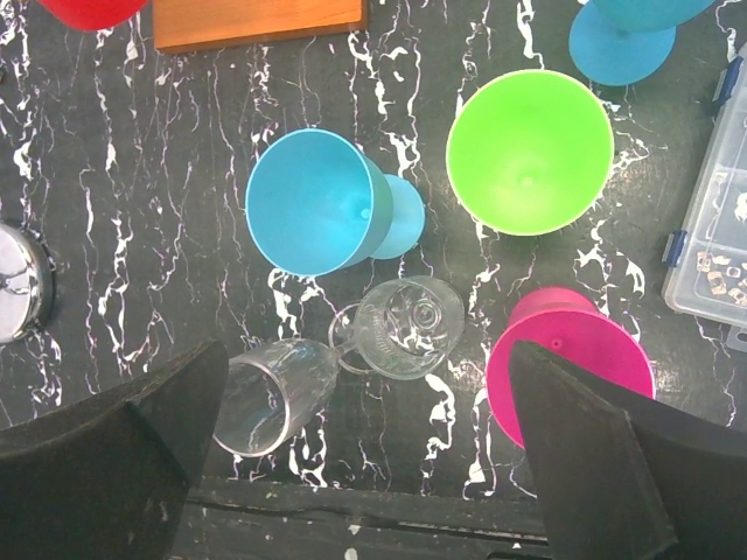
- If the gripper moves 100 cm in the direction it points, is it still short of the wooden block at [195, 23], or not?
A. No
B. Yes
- A
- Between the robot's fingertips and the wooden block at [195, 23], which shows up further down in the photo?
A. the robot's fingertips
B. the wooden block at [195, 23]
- A
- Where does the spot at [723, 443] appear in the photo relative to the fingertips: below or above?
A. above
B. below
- B
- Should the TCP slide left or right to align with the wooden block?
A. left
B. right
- A
